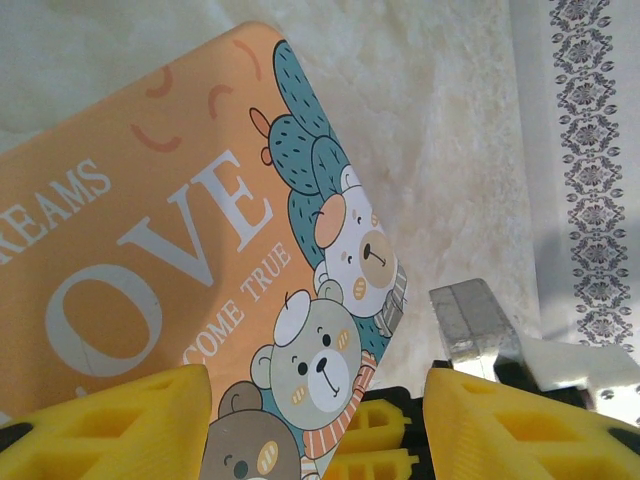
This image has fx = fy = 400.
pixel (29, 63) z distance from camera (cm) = 13.7
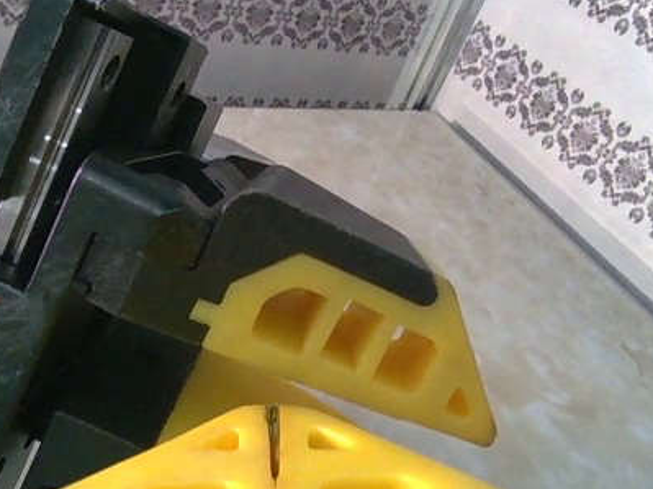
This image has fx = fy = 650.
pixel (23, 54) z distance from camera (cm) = 8.5
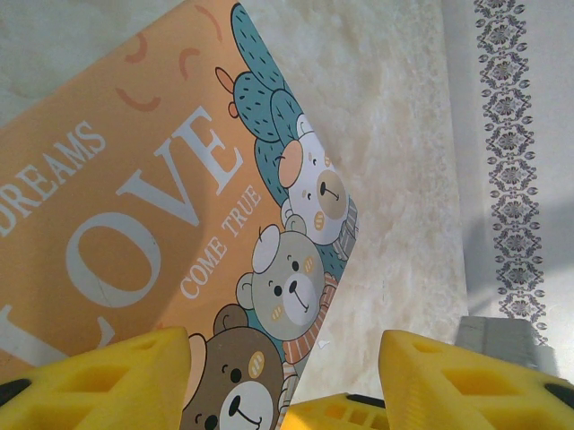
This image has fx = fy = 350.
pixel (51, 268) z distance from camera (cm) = 7.9
